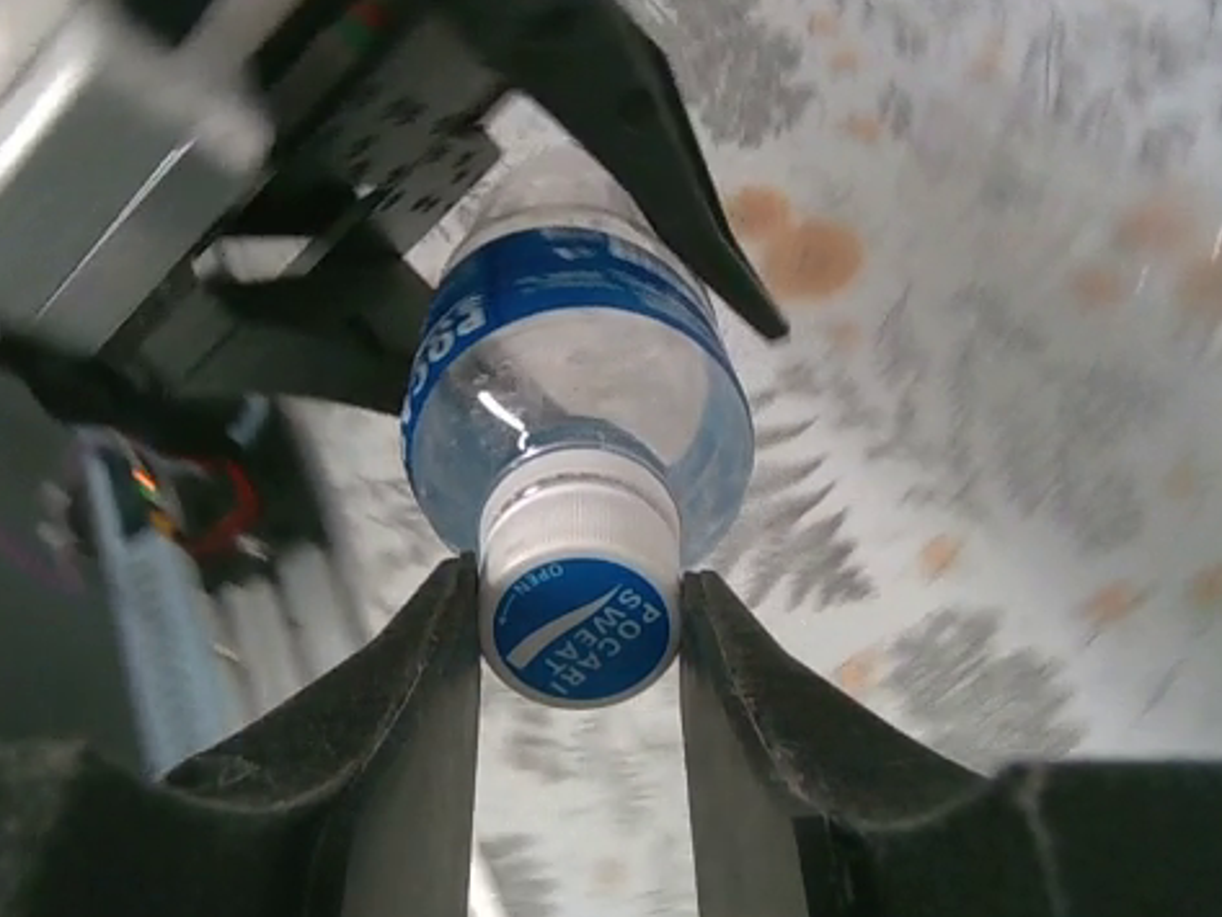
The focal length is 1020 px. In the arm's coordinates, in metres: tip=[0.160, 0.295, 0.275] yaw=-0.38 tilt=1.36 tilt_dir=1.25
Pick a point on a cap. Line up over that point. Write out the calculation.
Cap: pixel (579, 523)
Going straight down, the gripper lands at: (587, 586)
Error right in the image ≈ 0.003 m
Error up in the image ≈ 0.004 m
Image right, in the arm's axes = (cos(yaw), sin(yaw)) = (cos(-0.38), sin(-0.38)) = (0.929, -0.371)
Image up, in the arm's axes = (-sin(yaw), cos(yaw)) = (0.371, 0.929)
Move = error right · image right + error up · image up = 0.003 · (0.929, -0.371) + 0.004 · (0.371, 0.929) = (0.004, 0.003) m
New position = tip + move = (0.160, 0.295) + (0.004, 0.003) = (0.164, 0.298) m
Length of the move = √(0.004² + 0.003²) = 0.005 m
Lined up to begin with (within 0.02 m)? 0.005 < 0.02, so yes
